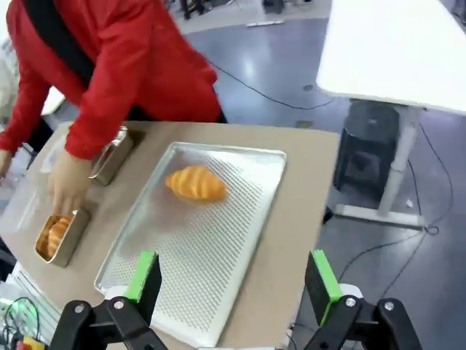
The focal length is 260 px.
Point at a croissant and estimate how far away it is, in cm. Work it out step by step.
Location: (194, 182)
Opposite edges: (195, 165), (195, 199)
Size in the image = 199 - 165 = 34 px
True size ≈ 6.9 cm
Depth = focal length × true size / size in the image = 260 × 6.9 / 34 = 52.8 cm
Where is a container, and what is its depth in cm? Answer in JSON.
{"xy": [109, 160], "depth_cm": 65.0}
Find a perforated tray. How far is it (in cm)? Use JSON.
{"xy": [204, 242], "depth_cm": 48.7}
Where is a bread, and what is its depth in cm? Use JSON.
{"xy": [57, 231], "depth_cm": 57.9}
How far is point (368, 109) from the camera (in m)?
1.144
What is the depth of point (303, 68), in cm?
218.6
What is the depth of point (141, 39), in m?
0.454
